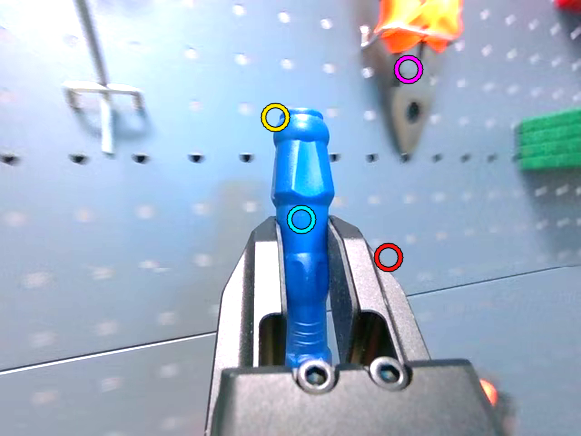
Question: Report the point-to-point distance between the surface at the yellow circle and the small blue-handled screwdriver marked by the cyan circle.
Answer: 6.4 cm.

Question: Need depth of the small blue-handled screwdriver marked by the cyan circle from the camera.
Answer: 17.4 cm.

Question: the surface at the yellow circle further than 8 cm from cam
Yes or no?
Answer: Yes.

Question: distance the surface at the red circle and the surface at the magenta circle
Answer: 11.6 cm.

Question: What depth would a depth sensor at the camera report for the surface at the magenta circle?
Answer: 21.4 cm.

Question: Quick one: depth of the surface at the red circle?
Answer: 23.0 cm.

